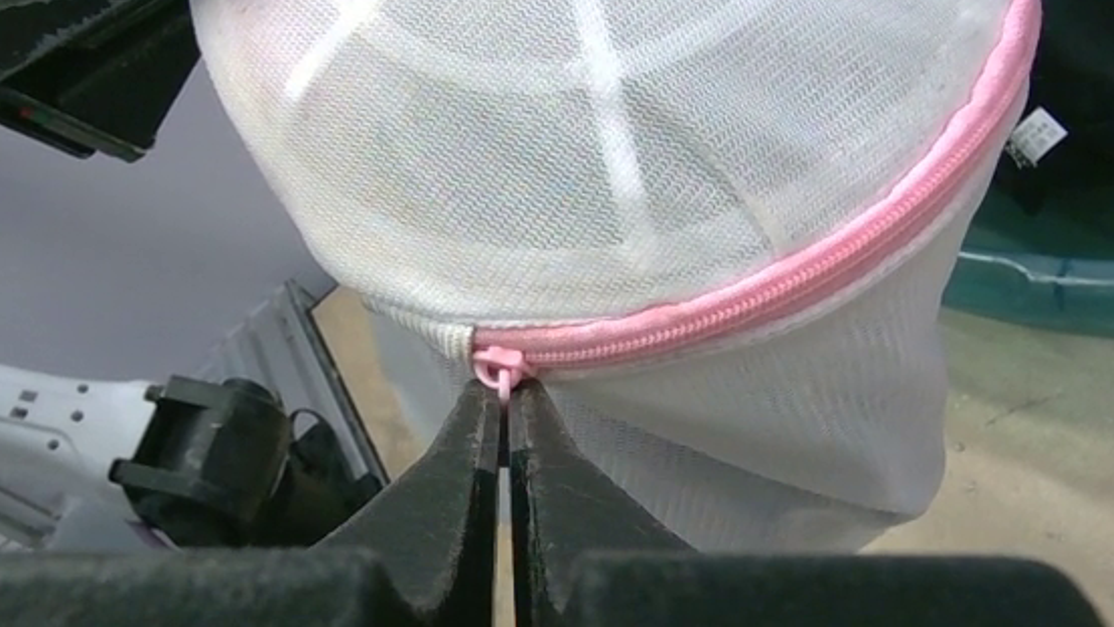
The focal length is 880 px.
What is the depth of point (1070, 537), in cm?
33.7
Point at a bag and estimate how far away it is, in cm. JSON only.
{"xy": [619, 41], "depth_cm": 13.6}
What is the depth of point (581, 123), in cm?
13.4
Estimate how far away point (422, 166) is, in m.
0.142
